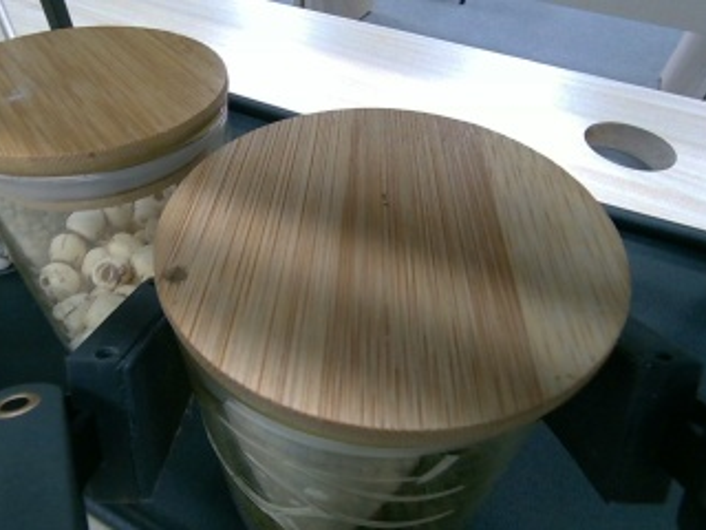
Q1. I need to know: is the round wooden lid at [389, 266] over 9 centimetres from the camera? Write 1 for yes and 0 for no. Answer absent if you can't see it.
A1. 0

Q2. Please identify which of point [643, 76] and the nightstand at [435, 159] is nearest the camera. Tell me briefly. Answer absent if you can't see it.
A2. absent

